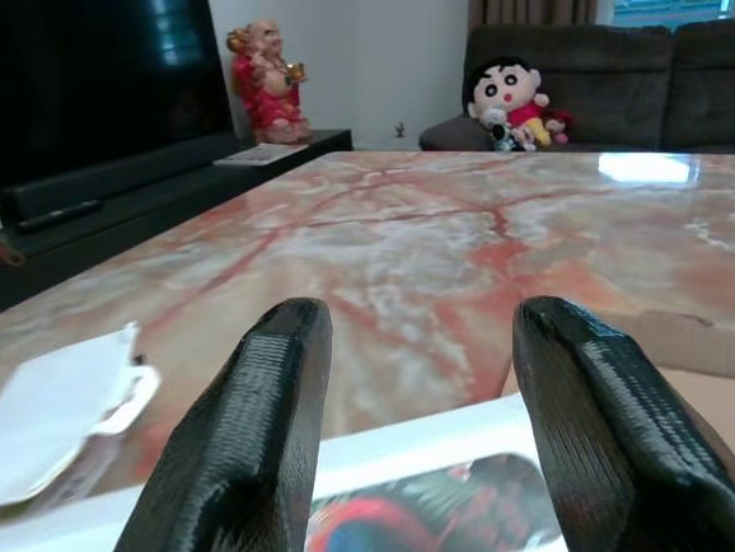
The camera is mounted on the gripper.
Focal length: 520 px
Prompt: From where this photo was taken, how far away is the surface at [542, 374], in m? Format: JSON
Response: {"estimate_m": 0.087}

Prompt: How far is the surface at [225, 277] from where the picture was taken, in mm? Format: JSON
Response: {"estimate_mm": 456}

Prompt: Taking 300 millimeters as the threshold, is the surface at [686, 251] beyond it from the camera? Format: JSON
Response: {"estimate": true}

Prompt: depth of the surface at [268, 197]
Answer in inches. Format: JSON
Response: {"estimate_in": 27.3}

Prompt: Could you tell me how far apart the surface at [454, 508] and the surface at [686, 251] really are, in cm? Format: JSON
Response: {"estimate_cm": 36.7}

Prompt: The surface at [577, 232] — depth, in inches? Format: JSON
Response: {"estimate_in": 19.0}

